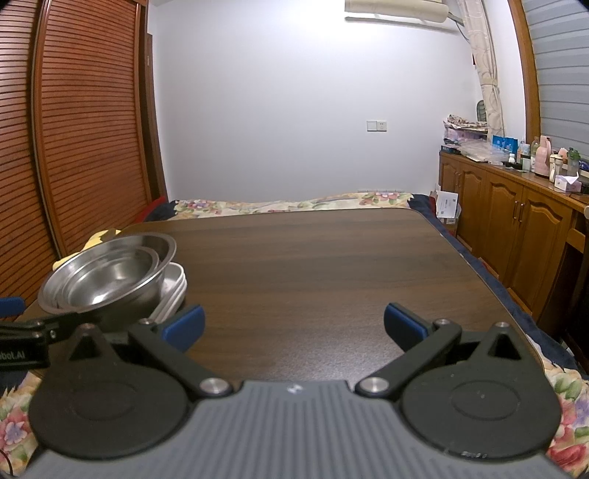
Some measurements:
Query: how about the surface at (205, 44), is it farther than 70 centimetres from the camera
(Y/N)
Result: Y.
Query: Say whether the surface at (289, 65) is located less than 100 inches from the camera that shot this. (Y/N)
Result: Y.
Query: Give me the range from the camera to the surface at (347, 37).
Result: Approx. 174.1 centimetres.
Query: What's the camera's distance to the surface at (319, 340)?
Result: Approx. 23.4 centimetres.
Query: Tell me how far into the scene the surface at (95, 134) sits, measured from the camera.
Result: Approx. 87.2 centimetres.
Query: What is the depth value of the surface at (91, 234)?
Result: Approx. 90.7 centimetres.
